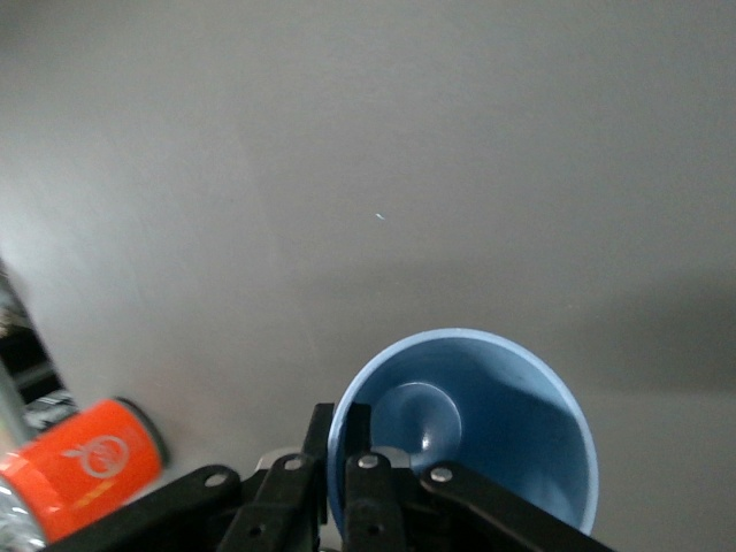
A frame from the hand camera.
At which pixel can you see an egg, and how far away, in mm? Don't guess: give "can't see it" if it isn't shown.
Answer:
can't see it
How far does point (100, 312) lie from the point of view of this shot?
Answer:
763 millimeters
Is point (48, 158) out past 1700 millimeters from the camera? Answer yes or no.
Answer:
no
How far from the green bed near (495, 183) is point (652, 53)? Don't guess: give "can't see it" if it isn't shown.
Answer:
can't see it
